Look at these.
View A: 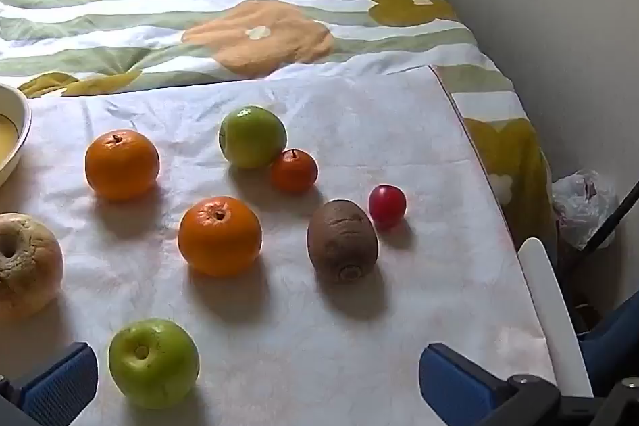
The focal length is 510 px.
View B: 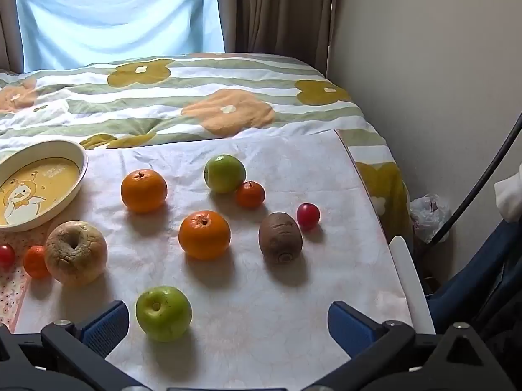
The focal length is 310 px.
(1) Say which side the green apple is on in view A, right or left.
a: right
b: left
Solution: b
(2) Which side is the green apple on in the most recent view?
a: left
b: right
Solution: a
